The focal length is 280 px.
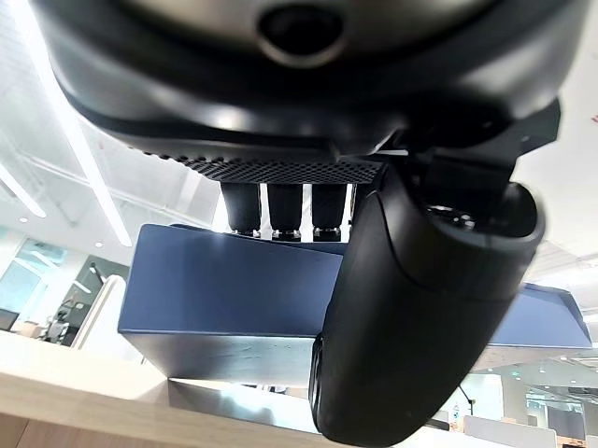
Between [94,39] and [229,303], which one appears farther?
[229,303]

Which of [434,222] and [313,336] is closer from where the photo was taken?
[434,222]

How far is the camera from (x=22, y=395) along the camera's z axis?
4.78 inches

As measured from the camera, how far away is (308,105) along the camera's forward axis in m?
0.05

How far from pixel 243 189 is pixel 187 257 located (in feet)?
0.12

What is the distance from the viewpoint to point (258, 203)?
0.424 feet

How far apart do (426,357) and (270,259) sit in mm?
70

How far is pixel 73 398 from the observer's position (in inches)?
5.06

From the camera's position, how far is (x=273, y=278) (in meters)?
0.11

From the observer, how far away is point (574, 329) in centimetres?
17.0

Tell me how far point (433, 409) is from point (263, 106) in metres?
0.08

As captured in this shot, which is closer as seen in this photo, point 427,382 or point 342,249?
point 427,382

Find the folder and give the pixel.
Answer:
(224,285)

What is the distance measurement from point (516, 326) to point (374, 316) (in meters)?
0.14

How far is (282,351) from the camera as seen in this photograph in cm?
12.2

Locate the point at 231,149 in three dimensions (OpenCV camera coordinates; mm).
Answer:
(-17, -18, 61)

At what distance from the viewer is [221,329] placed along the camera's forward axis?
0.10 meters

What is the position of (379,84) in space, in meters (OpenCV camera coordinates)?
(0.011, -0.024, 0.046)
